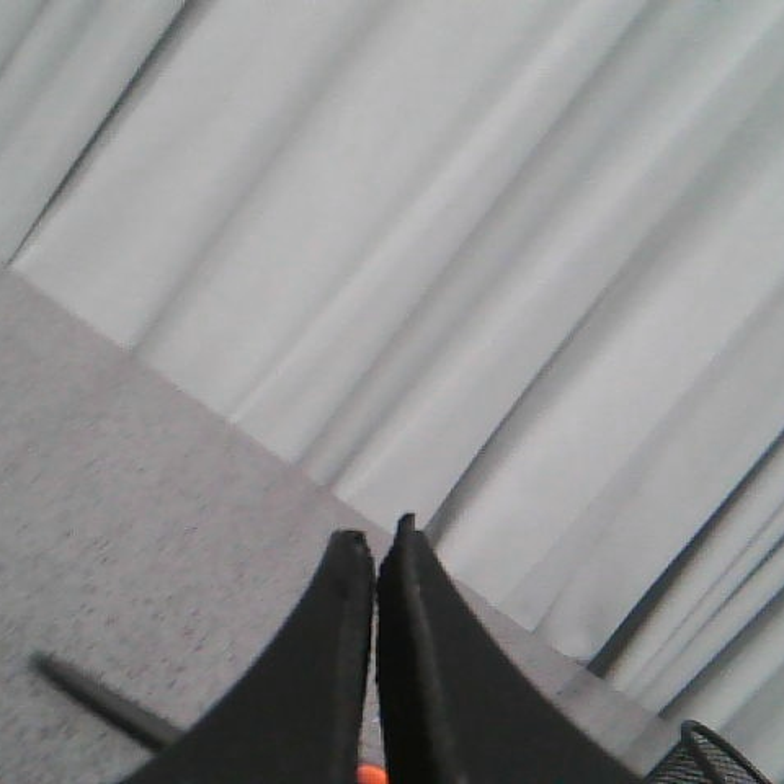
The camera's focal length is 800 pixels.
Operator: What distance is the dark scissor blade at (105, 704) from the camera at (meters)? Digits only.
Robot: 0.294
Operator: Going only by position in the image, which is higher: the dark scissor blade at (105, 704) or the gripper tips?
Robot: the gripper tips
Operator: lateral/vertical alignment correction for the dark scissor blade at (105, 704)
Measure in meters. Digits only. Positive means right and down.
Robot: (-0.098, 0.148)
